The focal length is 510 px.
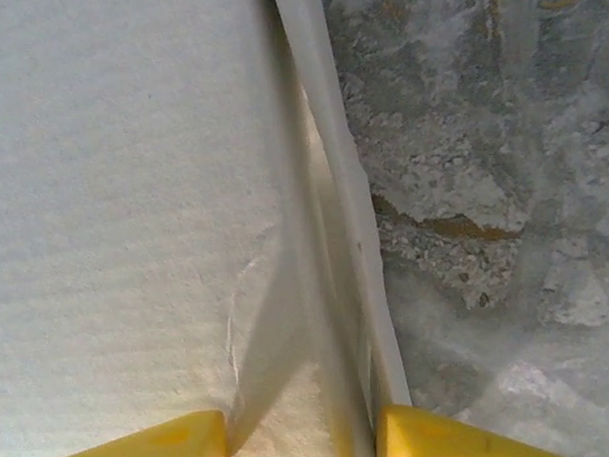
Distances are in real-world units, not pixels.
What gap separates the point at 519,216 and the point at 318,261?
0.045 meters

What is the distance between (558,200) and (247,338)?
0.080 meters

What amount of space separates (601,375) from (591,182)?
4.3cm

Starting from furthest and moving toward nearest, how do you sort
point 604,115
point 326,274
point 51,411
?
point 51,411, point 326,274, point 604,115

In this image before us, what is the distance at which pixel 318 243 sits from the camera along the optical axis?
11.9 cm

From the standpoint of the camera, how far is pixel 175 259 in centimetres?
13.5

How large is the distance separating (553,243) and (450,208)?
2.2 cm

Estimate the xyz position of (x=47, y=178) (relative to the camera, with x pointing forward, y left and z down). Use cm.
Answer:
(14.1, 7.2, -1.4)

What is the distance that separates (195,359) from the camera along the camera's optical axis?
140 millimetres

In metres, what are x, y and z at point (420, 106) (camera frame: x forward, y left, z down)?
(0.108, -0.024, -0.026)

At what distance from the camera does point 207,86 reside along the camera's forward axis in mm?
120

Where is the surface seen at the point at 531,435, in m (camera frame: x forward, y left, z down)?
(0.119, -0.054, 0.049)

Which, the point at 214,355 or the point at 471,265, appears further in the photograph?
the point at 214,355

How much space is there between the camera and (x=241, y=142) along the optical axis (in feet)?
0.394

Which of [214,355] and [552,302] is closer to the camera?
[552,302]

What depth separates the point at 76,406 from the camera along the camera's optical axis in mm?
162

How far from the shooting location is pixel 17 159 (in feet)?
0.467

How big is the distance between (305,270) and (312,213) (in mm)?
14

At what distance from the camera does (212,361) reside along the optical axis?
138 millimetres

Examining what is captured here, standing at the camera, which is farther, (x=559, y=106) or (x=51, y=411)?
(x=51, y=411)

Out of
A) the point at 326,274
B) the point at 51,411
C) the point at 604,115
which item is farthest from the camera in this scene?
the point at 51,411

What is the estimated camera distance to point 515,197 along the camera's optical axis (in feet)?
0.350

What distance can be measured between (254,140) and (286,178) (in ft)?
0.039
